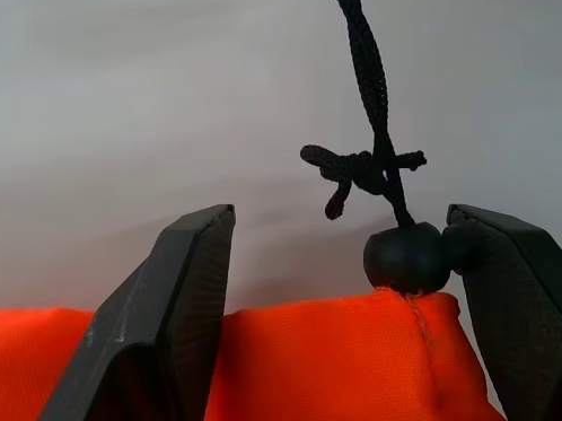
Give me the depth of pixel column 413, row 371.
Answer: About 7.7 cm.
Is the separation between pixel column 318, row 366 and the camera under 10 cm? (Y/N)
Answer: Y.
I want the depth gap: how far behind pixel column 111, row 325 is pixel column 409, row 280?
Answer: About 2.2 cm.
What's the depth to pixel column 154, row 263?
Answer: About 7.3 cm.
What distance is there between pixel column 330, row 173 and pixel column 154, row 263?
Answer: About 4.8 cm.
Estimate depth: pixel column 330, row 173.
Answer: About 10.5 cm.
Can you measure pixel column 111, row 325 to pixel column 413, row 371?
Answer: About 5.0 cm.
